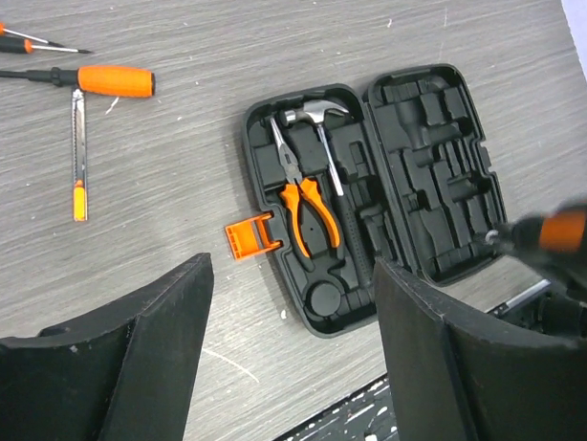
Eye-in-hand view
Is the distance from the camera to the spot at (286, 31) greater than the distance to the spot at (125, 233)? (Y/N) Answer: Y.
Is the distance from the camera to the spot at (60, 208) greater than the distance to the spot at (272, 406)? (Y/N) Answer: N.
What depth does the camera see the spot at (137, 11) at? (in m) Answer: About 0.372 metres.
